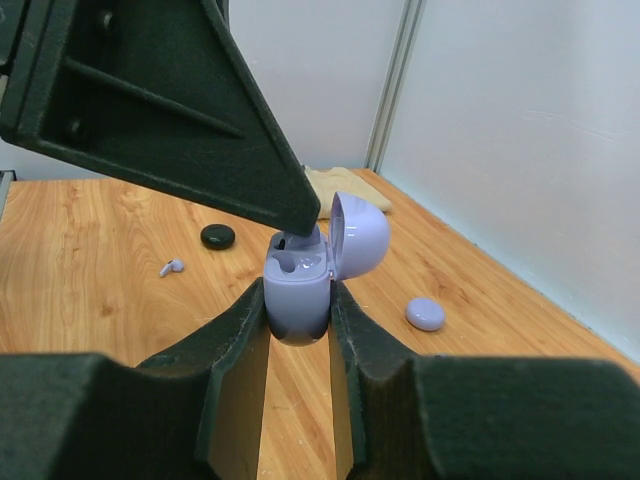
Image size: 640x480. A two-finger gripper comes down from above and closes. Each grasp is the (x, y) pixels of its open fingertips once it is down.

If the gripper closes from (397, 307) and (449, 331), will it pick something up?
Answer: Yes

